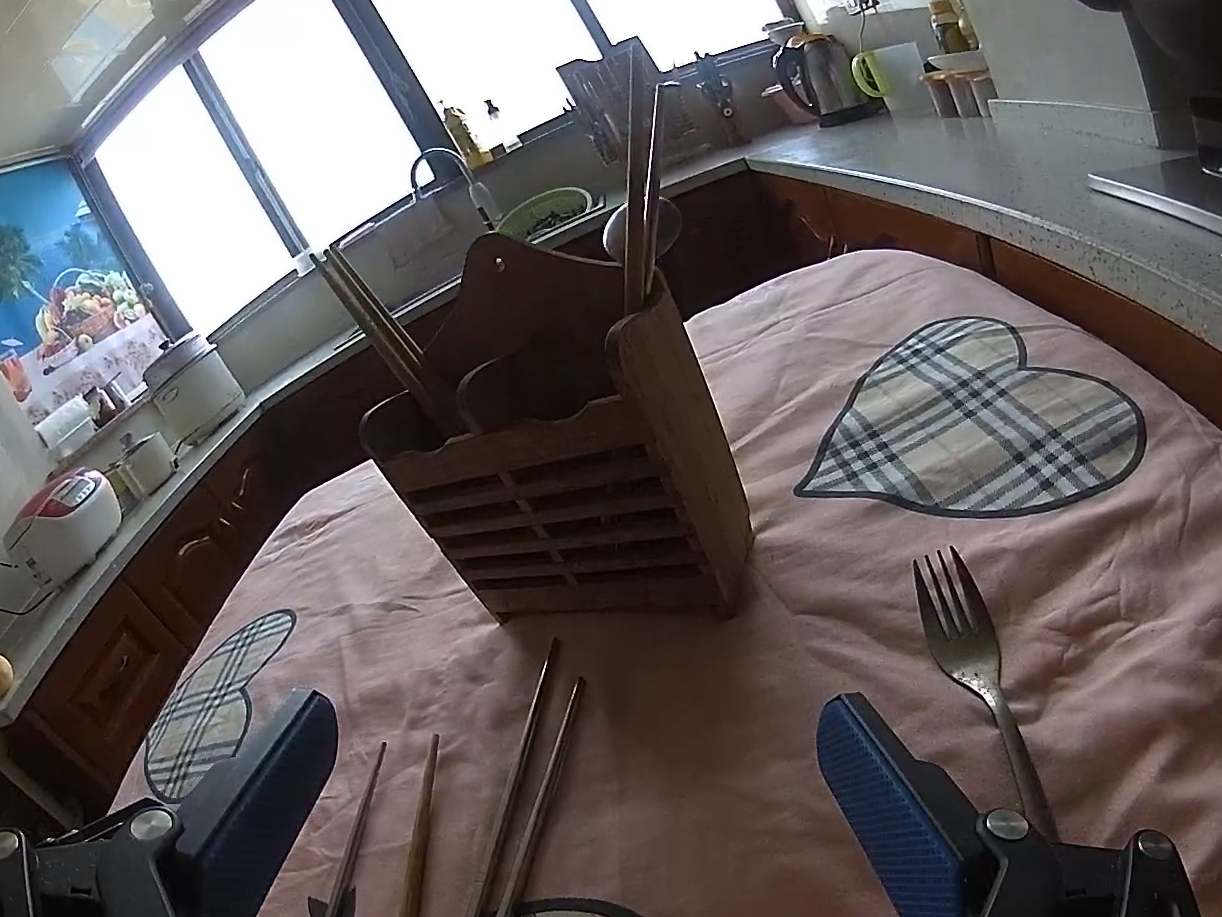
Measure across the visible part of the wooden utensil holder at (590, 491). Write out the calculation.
Actual size ≈ 16.4 cm
Opposite edges: (551, 252), (559, 611)
Size in the image = sqrt((559 - 551)^2 + (611 - 252)^2) = 359 px
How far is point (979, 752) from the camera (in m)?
0.147
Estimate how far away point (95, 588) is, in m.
0.860
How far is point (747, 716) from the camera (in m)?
0.207
